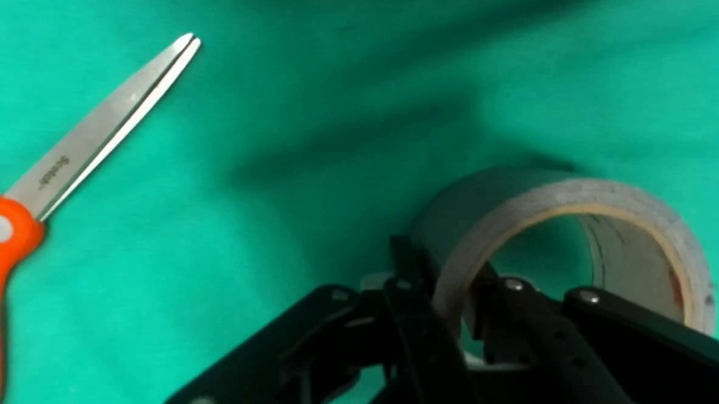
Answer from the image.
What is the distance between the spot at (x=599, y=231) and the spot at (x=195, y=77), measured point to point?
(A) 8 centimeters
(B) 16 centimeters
B

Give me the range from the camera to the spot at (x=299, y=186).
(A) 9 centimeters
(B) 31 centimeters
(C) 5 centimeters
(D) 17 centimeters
D

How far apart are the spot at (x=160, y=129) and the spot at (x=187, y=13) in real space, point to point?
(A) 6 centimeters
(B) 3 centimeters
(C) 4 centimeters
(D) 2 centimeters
C

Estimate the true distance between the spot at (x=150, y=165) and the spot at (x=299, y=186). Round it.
5 centimeters.

